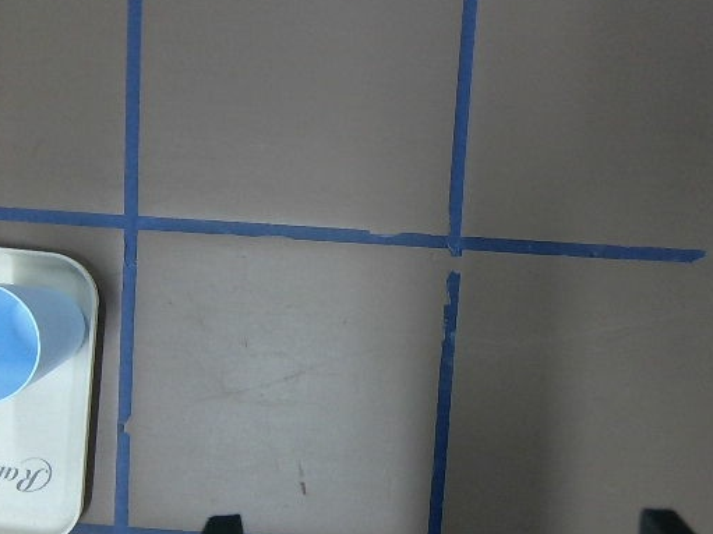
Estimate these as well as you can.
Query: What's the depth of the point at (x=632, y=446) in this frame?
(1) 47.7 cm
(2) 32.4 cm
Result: (1)
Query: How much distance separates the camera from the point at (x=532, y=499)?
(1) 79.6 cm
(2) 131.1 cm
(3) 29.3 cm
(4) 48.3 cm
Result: (4)
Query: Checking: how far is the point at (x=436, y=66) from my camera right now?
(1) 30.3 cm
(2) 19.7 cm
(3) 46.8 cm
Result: (3)
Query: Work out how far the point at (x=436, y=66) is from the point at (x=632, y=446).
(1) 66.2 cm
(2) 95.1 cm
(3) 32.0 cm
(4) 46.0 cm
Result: (3)
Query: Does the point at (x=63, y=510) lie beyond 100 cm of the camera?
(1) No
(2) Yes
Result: (1)
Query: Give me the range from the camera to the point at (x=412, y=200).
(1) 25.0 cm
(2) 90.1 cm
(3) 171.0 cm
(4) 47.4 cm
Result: (4)
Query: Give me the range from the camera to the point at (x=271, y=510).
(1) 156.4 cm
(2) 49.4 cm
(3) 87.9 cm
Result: (2)
